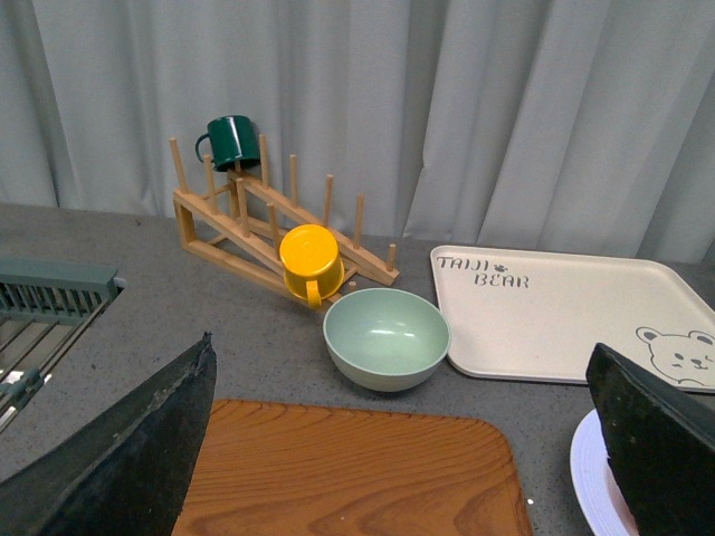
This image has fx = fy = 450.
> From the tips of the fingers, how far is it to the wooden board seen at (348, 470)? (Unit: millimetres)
322 mm
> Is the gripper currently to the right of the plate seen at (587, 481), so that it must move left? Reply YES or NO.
NO
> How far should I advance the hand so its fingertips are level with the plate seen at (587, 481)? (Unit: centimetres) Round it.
15 cm
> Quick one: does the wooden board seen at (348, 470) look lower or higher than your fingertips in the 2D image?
lower
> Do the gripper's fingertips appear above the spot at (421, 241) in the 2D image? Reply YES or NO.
NO
